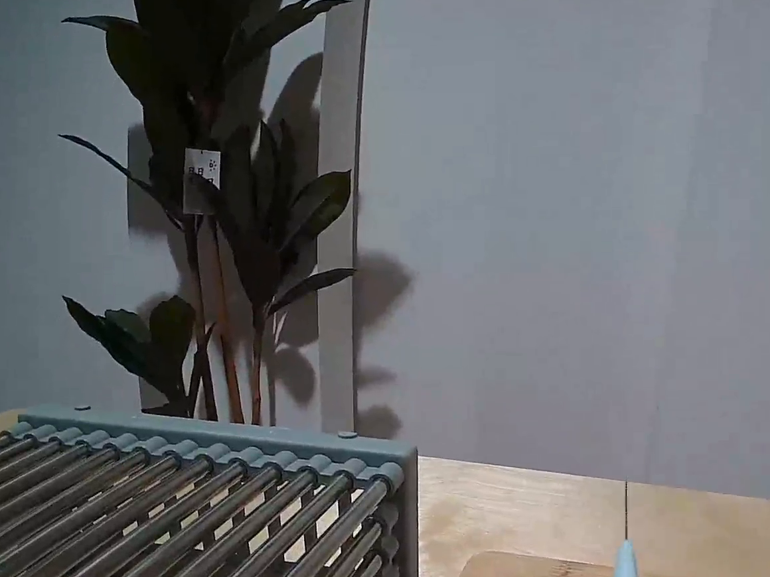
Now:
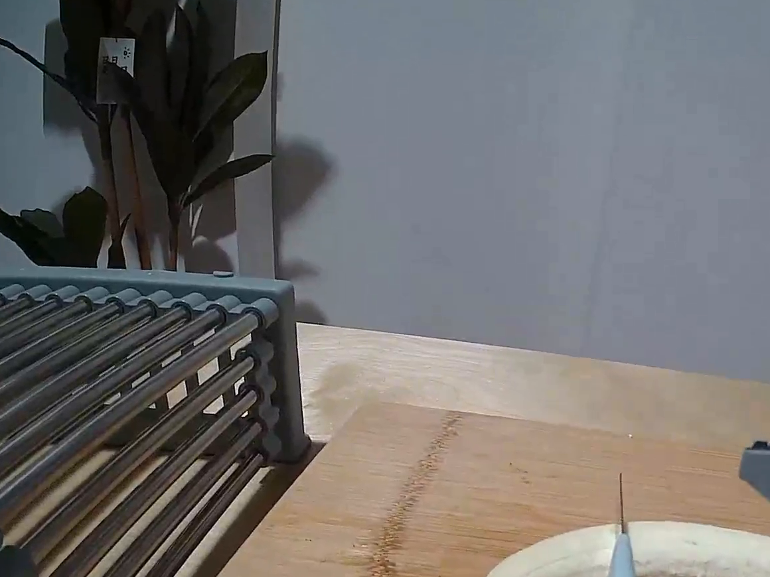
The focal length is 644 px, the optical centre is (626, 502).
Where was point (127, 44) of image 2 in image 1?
[213, 156]
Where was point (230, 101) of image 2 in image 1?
[315, 217]
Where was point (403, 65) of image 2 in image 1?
[478, 185]
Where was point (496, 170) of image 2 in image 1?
[566, 282]
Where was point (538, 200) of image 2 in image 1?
[606, 310]
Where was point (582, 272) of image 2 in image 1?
[649, 377]
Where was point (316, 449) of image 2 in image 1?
out of view
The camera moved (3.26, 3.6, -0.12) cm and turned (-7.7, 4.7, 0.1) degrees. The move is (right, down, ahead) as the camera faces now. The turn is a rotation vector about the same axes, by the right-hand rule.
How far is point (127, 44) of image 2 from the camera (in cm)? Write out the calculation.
Match in image 1: (213, 156)
Lens distortion: too large to triangulate
Depth ≈ 96.0 cm
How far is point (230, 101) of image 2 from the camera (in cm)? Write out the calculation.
Match in image 1: (315, 217)
Lens distortion: too large to triangulate
Depth ≈ 110.3 cm
